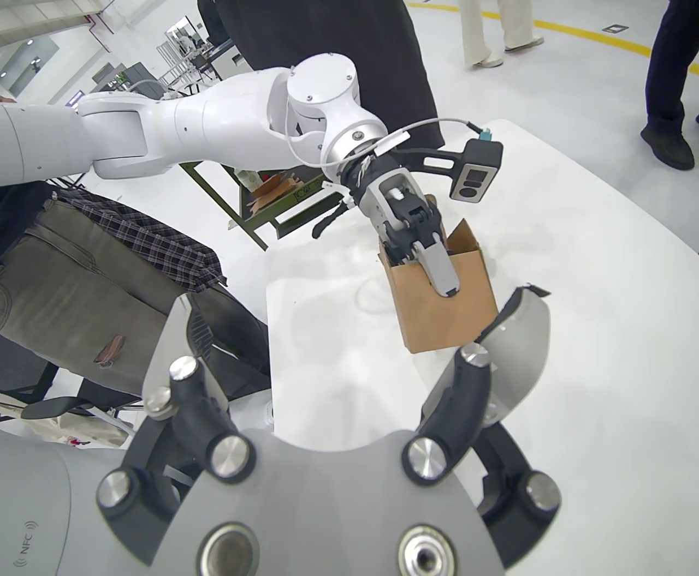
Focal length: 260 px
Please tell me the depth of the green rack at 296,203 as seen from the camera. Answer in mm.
Around 1035 millimetres.
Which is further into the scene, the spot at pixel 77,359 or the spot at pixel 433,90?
the spot at pixel 433,90
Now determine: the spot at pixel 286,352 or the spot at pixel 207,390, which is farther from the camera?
The spot at pixel 286,352 is the more distant one.
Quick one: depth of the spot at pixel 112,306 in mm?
521 millimetres, roughly.
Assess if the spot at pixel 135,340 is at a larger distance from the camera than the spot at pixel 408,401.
yes
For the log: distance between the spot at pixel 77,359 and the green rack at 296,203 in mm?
About 794 millimetres apart.
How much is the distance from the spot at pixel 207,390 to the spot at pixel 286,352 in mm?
They're about 408 millimetres apart.
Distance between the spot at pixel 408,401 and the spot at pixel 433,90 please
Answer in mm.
About 2100 millimetres, straight-line.
